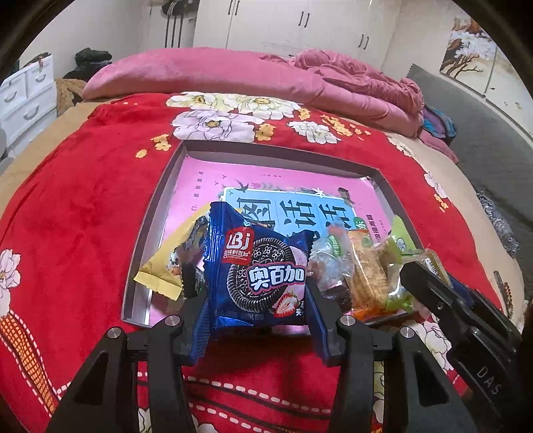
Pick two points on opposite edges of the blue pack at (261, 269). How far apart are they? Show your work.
Physical size ≈ 5.4 cm
Opposite edges: (204, 264), (305, 274)
Apparent size = √((305 − 204)² + (274 − 264)²) = 101 px
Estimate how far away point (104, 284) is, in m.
0.137
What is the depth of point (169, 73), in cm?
39.5
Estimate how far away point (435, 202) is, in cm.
32.3
